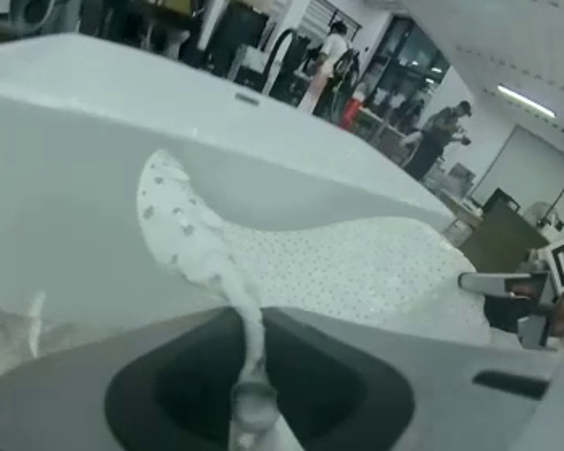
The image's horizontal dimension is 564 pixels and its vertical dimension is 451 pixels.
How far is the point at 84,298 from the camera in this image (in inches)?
18.95

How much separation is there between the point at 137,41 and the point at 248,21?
4.735 ft

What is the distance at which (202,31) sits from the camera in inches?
92.66

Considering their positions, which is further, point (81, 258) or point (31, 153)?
point (81, 258)

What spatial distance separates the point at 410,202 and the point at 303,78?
279.6 cm

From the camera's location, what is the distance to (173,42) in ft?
7.19

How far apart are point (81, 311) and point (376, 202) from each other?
0.84 meters

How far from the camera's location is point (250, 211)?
0.51 m

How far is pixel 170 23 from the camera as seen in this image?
1.68 m

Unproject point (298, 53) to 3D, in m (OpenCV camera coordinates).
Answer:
(0.292, -2.358, 2.862)

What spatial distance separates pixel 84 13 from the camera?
1514mm

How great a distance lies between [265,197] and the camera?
49.2 centimetres

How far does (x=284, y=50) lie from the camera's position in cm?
269.6

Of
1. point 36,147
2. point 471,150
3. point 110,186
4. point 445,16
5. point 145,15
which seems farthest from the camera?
point 471,150

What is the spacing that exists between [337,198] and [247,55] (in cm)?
244.7

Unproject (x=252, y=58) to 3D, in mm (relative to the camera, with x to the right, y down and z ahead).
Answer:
(-292, -1818, 2252)

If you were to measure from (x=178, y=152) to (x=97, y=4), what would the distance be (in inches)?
122.35

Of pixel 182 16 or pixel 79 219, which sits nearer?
pixel 79 219

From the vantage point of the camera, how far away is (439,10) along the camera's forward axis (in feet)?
8.31

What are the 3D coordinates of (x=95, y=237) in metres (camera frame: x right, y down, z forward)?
(-0.354, 0.034, 0.390)

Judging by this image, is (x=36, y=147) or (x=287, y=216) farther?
(x=287, y=216)

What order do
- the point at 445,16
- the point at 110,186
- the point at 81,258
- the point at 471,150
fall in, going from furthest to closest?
the point at 471,150 > the point at 445,16 > the point at 81,258 > the point at 110,186

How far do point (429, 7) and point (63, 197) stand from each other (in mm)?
4764
